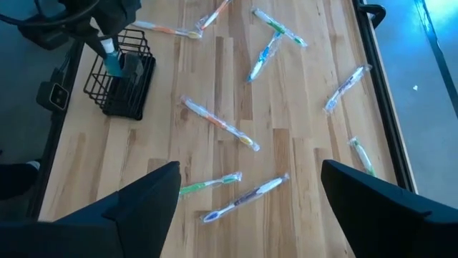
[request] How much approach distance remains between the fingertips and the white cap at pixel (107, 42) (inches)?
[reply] 12.5
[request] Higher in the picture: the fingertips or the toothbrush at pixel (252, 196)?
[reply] the fingertips
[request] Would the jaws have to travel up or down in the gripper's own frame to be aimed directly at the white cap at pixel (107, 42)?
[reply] up
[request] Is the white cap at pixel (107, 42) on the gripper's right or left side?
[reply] left
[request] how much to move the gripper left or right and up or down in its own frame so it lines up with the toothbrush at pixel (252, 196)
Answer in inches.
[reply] 1.0 to the right, 9.2 down
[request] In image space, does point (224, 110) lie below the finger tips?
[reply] no
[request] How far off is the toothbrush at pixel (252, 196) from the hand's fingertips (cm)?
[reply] 37.5
